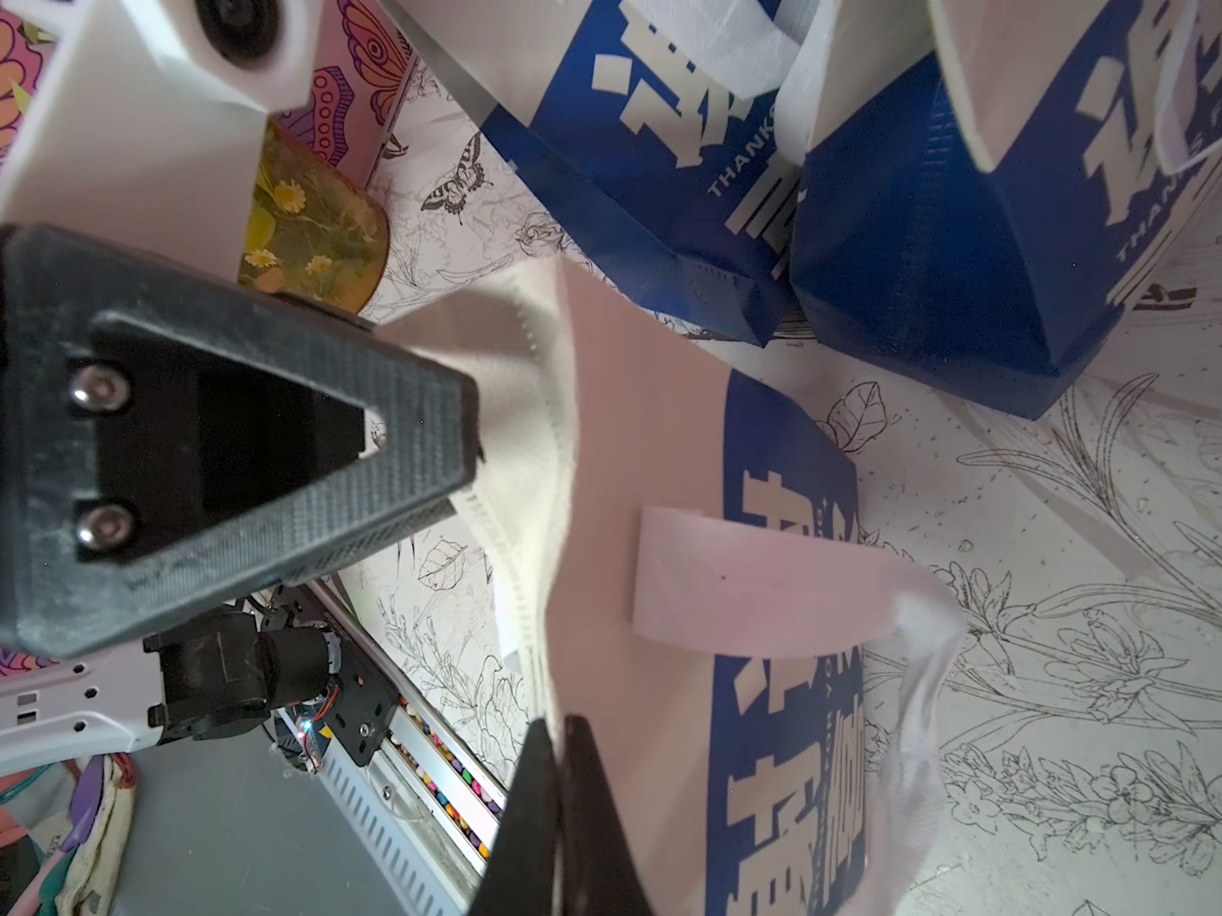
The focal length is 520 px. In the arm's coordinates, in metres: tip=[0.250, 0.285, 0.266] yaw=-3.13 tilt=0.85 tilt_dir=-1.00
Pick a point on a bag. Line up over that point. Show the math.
Bag: pixel (638, 149)
Spot straight below the gripper: (784, 637)
Offset right in the picture: about -0.014 m
Offset up in the picture: about 0.191 m
Picture right, in the arm's axes = (cos(yaw), sin(yaw)) = (cos(-3.13), sin(-3.13)) = (-1.000, -0.012)
Picture up, in the arm's axes = (-sin(yaw), cos(yaw)) = (0.012, -1.000)
Move = offset right * picture right + offset up * picture up = -0.014 * (-1.000, -0.012) + 0.191 * (0.012, -1.000) = (0.016, -0.191) m
New position = tip + move = (0.250, 0.285) + (0.016, -0.191) = (0.266, 0.094) m
Distance to move = sqrt(0.016^2 + (-0.191)^2) = 0.192 m
Lined up before the move (within 0.02 m)? 0.192 >= 0.02, so no
